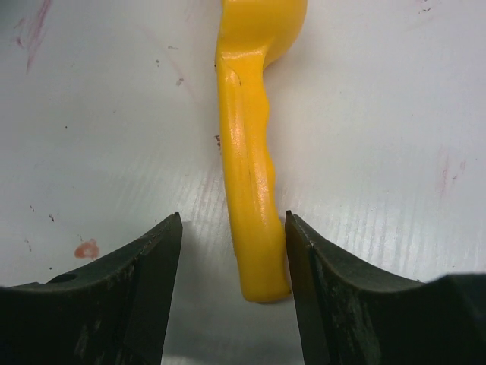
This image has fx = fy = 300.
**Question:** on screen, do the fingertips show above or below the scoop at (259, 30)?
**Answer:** In the photo, the fingertips are below the scoop at (259, 30).

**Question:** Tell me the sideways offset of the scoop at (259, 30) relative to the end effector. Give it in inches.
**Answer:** Roughly 0.5 in to the right for the scoop at (259, 30).

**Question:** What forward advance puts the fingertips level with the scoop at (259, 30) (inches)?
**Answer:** Roughly 2.3 in ahead of the tips.

